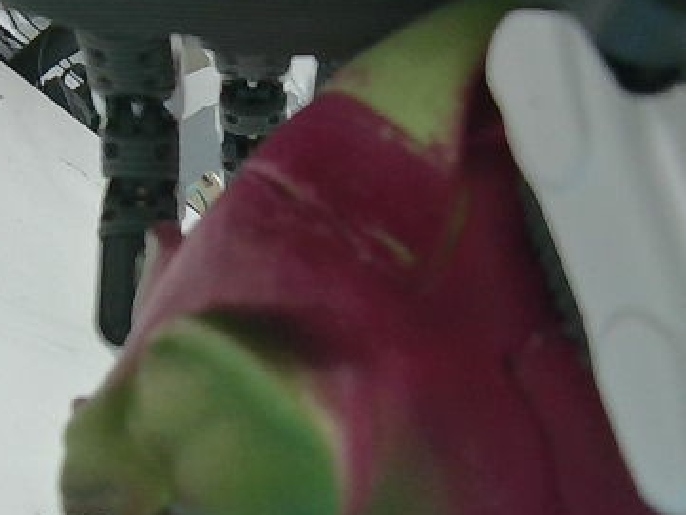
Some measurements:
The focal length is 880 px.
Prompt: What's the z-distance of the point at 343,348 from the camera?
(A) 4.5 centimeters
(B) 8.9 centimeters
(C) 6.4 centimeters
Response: B

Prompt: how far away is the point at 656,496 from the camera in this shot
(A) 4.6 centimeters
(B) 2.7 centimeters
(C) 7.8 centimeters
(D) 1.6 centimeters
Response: C

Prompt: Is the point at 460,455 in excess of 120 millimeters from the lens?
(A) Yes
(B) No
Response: B

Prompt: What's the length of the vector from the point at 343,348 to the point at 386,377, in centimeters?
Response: 0.5 centimeters

